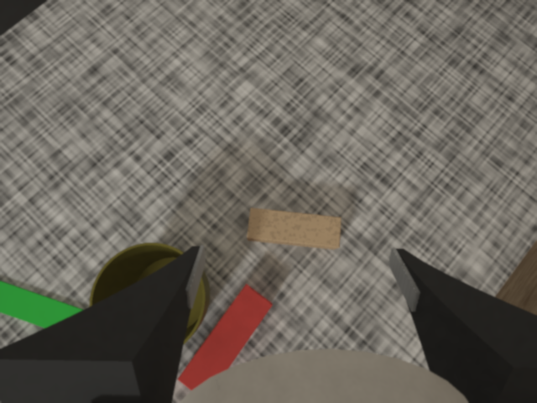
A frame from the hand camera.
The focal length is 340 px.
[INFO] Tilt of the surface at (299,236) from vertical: 90°
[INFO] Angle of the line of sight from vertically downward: 12°
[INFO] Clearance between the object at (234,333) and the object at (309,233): 3.8cm
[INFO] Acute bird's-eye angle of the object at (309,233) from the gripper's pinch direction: 5°
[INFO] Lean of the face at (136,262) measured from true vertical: 6°
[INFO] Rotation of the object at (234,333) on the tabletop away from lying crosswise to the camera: 54°
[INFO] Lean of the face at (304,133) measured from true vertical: 90°
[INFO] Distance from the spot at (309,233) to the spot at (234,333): 10.3cm
